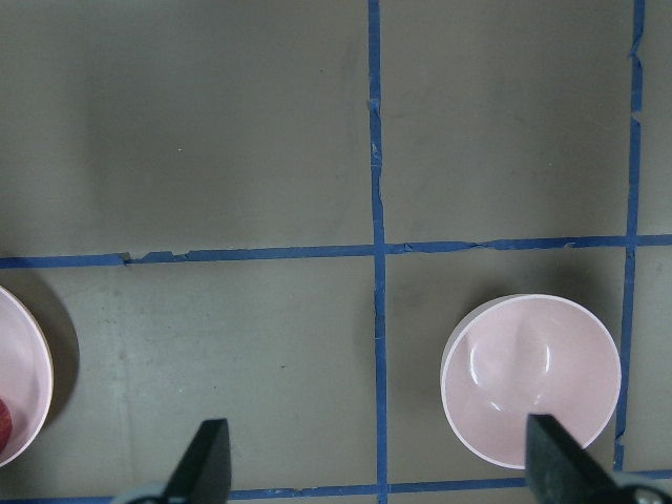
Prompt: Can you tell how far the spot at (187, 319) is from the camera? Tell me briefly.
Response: The spot at (187, 319) lies at roughly 17.7 in from the camera.

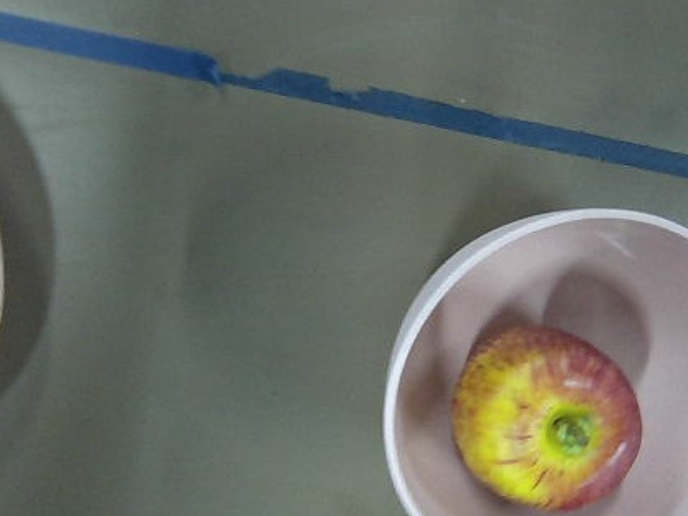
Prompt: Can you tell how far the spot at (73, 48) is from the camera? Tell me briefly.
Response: The spot at (73, 48) lies at roughly 11.3 in from the camera.

